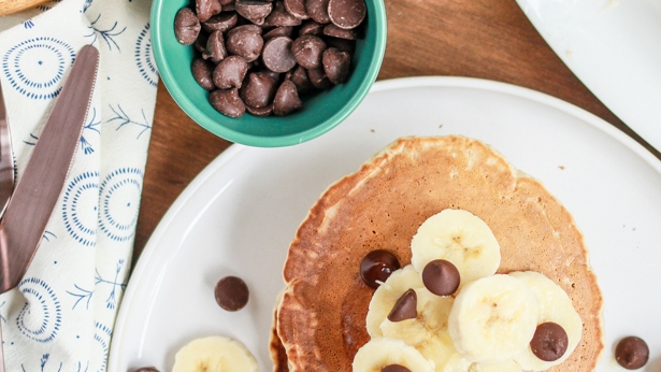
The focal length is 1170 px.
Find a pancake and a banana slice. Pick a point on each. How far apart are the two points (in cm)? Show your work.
Pancake: pixel (345, 306), depth ≈ 41.9 cm
Banana slice: pixel (549, 313), depth ≈ 40.5 cm
Difference across the image ≈ 7.1 cm
Depth difference = 41.9 - 40.5 = 1.4 cm
Straight-line distance = sqrt(difference across the image^2 + depth difference^2) = sqrt(7.1^2 + 1.4^2) = 7.2 cm
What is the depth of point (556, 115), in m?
0.44
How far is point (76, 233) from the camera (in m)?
0.42
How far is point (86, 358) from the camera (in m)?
0.43
